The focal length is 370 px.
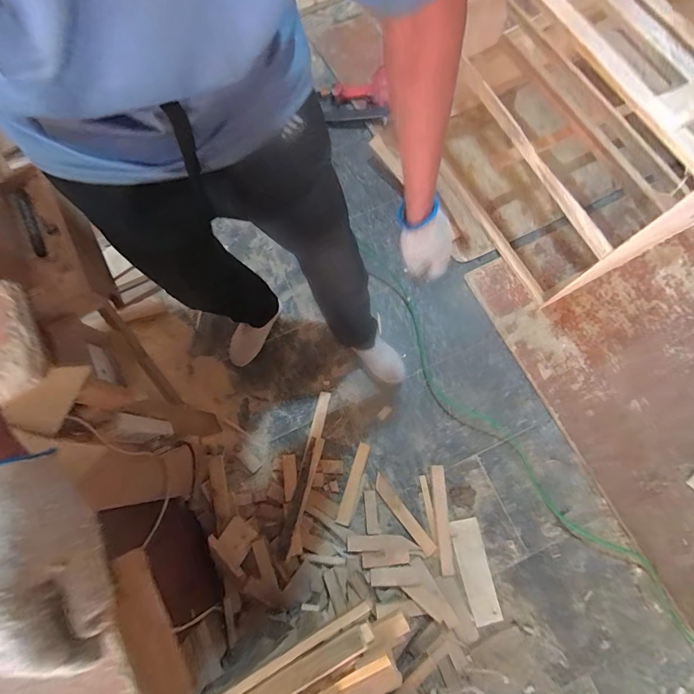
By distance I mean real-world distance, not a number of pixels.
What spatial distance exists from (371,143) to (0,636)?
1506 millimetres

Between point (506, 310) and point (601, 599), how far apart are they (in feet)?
2.736

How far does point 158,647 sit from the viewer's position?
33.8 centimetres

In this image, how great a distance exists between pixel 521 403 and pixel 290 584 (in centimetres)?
83.4

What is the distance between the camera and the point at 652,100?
26.63 inches

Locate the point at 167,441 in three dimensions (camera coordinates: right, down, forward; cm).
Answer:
(-37.7, 19.8, 77.7)

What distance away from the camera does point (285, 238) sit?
695 millimetres

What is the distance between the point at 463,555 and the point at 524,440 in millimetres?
372

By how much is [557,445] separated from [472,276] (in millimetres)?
588

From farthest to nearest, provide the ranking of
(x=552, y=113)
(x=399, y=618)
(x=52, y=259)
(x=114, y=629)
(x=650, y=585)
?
(x=552, y=113) > (x=650, y=585) > (x=399, y=618) > (x=52, y=259) > (x=114, y=629)

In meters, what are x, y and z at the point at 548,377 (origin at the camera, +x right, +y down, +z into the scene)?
(0.621, 0.094, 1.142)

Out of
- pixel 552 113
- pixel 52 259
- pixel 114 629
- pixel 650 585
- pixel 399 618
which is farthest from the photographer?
pixel 552 113

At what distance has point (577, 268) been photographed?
4.239 feet

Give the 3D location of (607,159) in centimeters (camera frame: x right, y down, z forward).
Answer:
(79.1, -56.8, 112.3)

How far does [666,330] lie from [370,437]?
1003 millimetres

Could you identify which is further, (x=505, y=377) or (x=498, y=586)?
(x=505, y=377)

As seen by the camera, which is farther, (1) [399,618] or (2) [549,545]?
(2) [549,545]

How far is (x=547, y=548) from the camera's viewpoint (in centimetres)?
102.4

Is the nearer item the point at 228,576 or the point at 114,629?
the point at 114,629

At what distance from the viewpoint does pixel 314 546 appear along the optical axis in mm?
1002

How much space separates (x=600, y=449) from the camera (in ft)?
3.556

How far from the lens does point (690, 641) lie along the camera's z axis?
3.090ft

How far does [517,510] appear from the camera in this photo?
1.049 m
